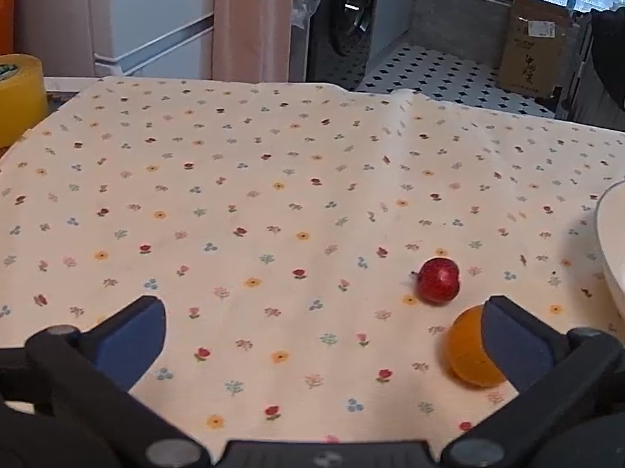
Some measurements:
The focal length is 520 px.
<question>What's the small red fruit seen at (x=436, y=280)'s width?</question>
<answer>The breadth of the small red fruit seen at (x=436, y=280) is about 23mm.</answer>
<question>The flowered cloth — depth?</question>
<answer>The camera's distance to the flowered cloth comes out to 321mm.</answer>
